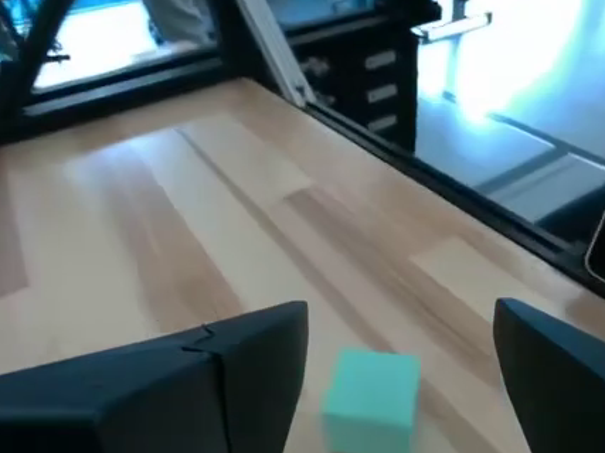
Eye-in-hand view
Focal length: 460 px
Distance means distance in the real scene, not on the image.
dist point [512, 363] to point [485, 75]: 93.8 in
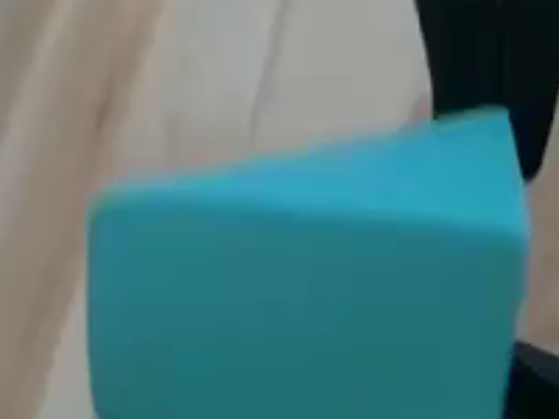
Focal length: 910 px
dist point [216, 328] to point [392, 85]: 6.5 in
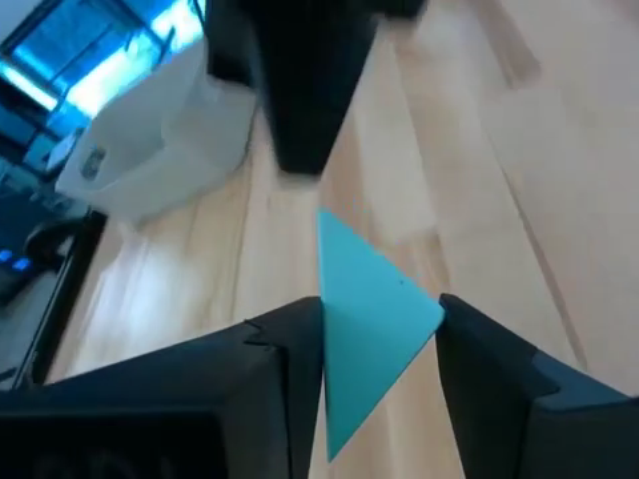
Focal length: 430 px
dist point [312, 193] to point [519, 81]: 6.3 in
